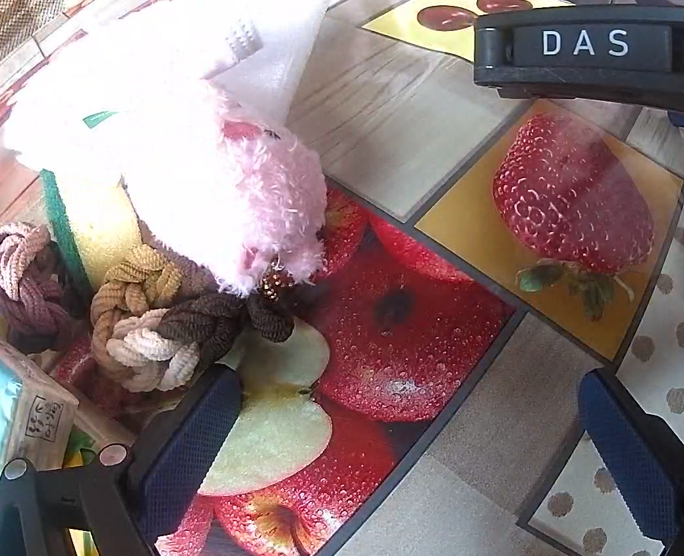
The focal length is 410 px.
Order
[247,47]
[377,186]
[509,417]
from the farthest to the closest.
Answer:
[377,186], [247,47], [509,417]

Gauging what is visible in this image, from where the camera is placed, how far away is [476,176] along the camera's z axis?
143 millimetres

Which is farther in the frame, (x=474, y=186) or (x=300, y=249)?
(x=474, y=186)

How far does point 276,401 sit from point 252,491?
0.03 meters

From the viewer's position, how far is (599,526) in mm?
80

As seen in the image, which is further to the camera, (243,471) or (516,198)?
(516,198)

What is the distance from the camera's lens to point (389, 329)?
121 mm

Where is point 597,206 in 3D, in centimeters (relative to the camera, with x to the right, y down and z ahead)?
(9.5, -2.7, 12.9)

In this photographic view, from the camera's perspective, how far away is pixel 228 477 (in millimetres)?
105

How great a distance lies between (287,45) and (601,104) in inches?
5.86

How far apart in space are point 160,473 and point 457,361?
84 mm

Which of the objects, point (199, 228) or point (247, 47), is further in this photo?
point (247, 47)

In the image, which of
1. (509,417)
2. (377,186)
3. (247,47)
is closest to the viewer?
(509,417)

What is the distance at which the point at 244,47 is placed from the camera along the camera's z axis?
12.1 cm

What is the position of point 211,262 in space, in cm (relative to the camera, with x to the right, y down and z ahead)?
(-3.4, -0.4, 10.1)

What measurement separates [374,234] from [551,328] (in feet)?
0.22

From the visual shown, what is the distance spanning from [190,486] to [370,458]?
49mm

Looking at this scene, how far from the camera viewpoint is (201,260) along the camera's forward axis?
0.10m

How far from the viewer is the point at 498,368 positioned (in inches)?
4.31

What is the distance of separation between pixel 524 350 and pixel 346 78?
6.04 inches

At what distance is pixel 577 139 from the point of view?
0.480 ft

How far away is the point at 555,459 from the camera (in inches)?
3.67

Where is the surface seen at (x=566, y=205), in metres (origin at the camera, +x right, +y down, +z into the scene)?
(0.082, -0.027, 0.131)
